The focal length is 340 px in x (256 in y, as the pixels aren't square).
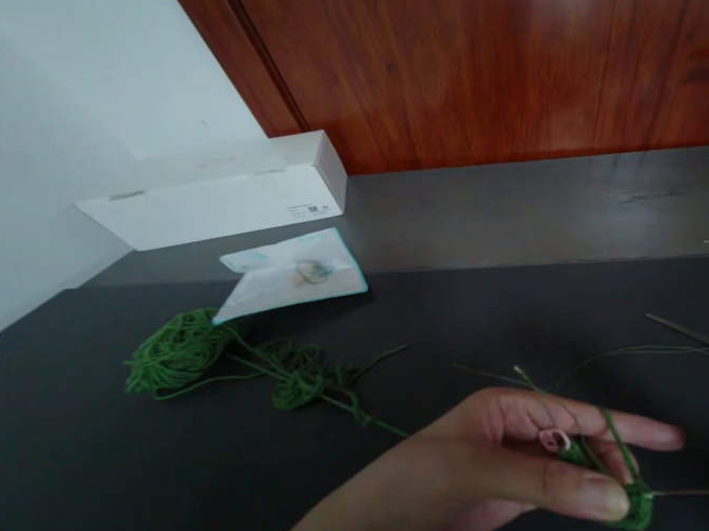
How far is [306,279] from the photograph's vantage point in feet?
1.59

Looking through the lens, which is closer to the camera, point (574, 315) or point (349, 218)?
point (574, 315)

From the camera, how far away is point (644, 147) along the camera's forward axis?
0.53 meters

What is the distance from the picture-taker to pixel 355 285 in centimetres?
44.0

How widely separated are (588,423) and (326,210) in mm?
548

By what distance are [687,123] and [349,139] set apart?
686mm

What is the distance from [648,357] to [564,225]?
25.3cm

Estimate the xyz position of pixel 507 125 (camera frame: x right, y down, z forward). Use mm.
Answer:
(293, -372, 589)

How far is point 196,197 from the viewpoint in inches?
23.35

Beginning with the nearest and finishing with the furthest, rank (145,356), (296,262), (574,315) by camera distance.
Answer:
(574,315) < (145,356) < (296,262)

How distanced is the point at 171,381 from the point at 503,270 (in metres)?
0.36

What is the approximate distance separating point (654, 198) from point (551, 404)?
1.568ft

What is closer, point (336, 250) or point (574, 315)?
point (574, 315)

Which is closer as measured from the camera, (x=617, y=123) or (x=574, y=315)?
(x=574, y=315)

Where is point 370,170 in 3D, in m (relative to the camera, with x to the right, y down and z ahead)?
(0.036, -0.288, 0.775)

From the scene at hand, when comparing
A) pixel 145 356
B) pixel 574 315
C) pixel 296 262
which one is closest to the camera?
pixel 574 315

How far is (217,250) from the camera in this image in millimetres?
718

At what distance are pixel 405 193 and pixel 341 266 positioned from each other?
27.1 cm

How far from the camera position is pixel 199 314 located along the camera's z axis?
1.396 feet

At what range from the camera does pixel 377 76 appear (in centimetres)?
59.3

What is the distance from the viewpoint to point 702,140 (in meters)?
0.47

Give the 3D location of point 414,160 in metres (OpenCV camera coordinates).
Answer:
(0.127, -0.308, 0.720)

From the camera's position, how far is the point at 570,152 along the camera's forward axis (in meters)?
0.59
